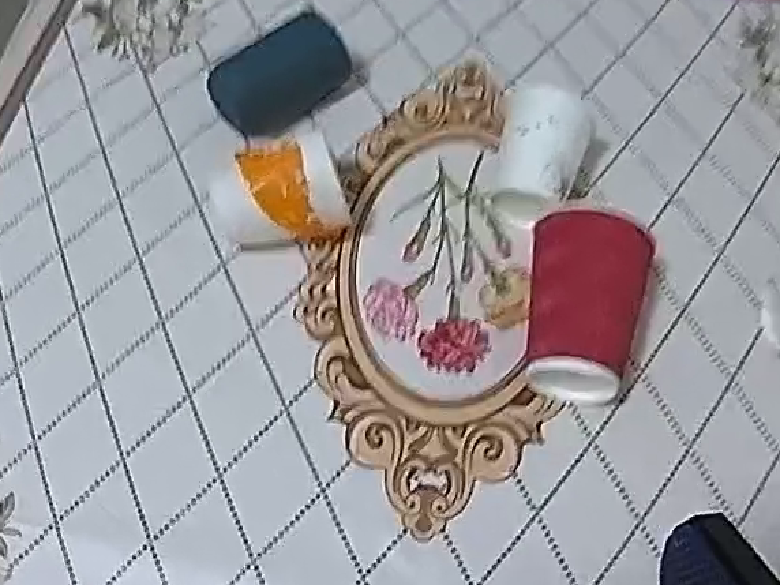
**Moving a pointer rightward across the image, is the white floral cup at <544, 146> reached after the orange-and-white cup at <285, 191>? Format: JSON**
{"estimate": "yes"}

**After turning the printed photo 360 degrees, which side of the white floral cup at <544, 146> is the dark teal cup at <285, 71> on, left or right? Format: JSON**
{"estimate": "left"}

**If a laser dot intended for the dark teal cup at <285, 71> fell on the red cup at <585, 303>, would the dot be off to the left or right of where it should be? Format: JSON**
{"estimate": "right"}

